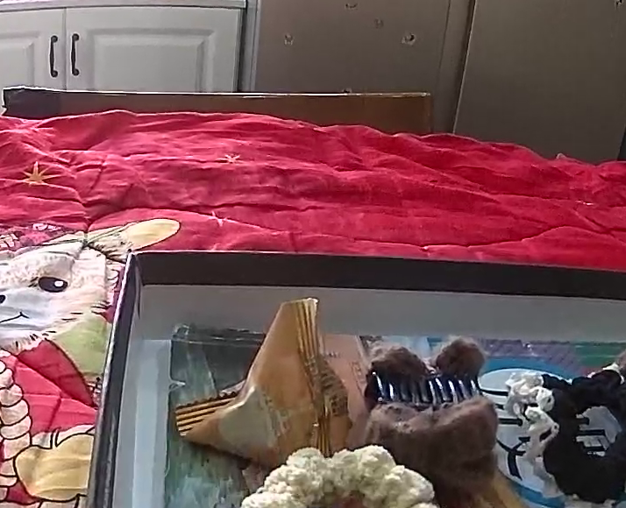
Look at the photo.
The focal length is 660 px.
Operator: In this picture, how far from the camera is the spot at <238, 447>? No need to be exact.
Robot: 0.19 m
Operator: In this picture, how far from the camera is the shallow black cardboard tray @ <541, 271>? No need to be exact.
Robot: 0.29 m
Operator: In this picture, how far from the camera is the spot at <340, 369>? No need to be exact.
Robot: 0.25 m
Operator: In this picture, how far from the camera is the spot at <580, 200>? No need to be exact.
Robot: 0.51 m
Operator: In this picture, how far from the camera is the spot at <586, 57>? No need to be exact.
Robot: 1.39 m
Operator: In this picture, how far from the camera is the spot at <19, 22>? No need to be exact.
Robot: 1.52 m
